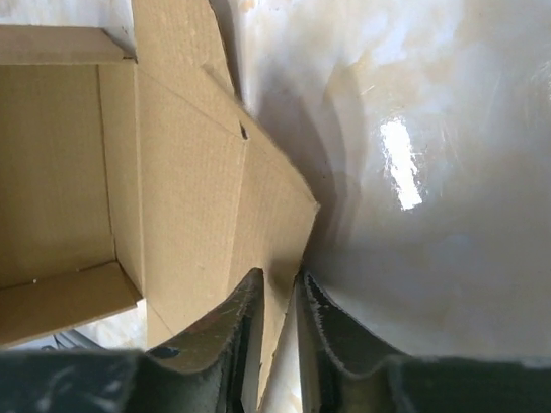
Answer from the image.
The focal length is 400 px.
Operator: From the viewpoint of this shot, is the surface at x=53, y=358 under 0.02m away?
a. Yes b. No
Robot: b. No
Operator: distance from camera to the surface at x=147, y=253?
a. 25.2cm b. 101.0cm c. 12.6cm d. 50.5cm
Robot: a. 25.2cm
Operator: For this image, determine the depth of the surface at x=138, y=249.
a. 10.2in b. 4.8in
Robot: a. 10.2in
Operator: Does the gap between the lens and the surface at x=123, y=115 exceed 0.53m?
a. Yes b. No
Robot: b. No
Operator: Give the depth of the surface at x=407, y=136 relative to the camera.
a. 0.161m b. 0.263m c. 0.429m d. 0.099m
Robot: d. 0.099m
